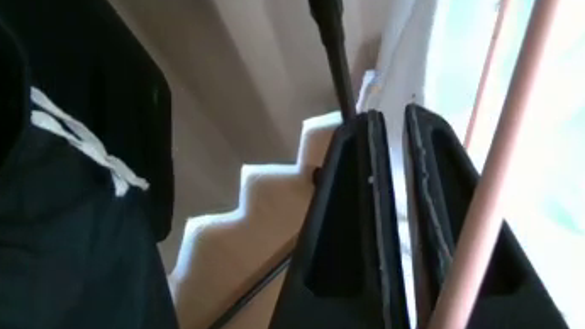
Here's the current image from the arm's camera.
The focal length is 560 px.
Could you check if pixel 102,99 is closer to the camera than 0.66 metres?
yes

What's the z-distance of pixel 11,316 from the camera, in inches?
14.6 inches

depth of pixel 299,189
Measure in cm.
133.0 centimetres

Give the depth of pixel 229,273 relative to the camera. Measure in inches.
50.2 inches

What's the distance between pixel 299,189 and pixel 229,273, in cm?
25.3 centimetres

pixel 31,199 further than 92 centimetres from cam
no

